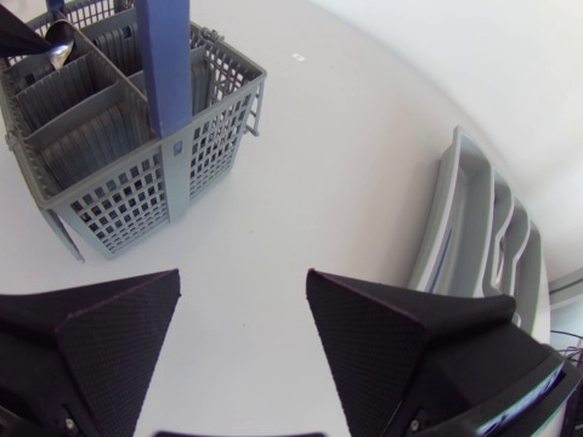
Need the closer of the spot at <27, 91> and the spot at <415, 96> to the camera.
the spot at <27, 91>
depth of the spot at <300, 208>
Use centimetres. A rough figure will do.
27 centimetres
Give me the depth of the spot at <392, 271>. Use centimetres. A rough figure will do.
28 centimetres
Tell me which of the spot at <132, 248> and the spot at <339, 135> is more distant from the lens.
the spot at <339, 135>
How far apart are the spot at <392, 271> and the spot at <300, 208> in real space, point to point? Use centimetres. A rough figure will do.
12 centimetres
How far into the scene is the spot at <298, 108>, counting from the camera? Use centimetres. A rough figure will do.
32 centimetres
What's the spatial distance between the spot at <339, 135> and the spot at <415, 96>? Use centimetres. A rough figure will do.
26 centimetres
